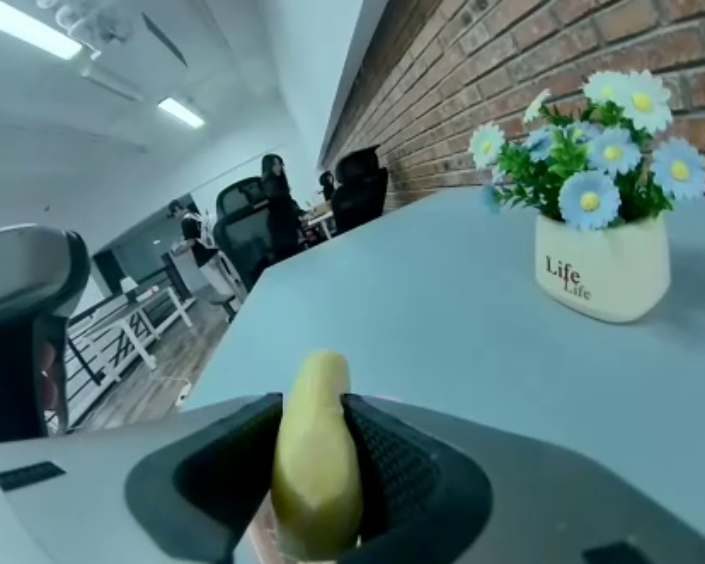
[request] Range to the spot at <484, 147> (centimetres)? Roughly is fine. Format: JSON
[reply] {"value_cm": 17}
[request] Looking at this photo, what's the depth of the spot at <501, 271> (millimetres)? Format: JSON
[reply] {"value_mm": 319}
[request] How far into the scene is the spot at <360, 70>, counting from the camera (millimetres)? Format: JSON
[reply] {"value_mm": 1116}
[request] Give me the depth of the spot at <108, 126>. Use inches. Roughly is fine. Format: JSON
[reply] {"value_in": 92}
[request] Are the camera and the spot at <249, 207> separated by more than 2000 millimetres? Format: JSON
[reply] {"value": false}
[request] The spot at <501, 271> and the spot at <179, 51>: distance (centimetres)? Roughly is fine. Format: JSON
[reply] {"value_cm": 321}
